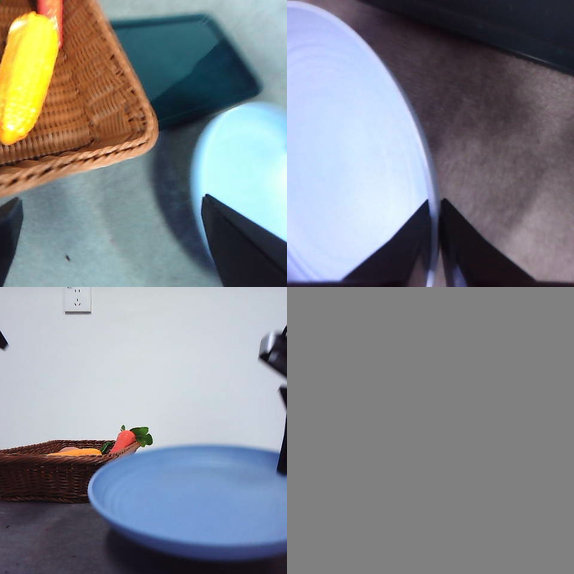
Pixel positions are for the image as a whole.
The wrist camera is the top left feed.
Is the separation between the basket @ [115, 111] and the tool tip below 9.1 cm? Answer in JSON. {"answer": false}
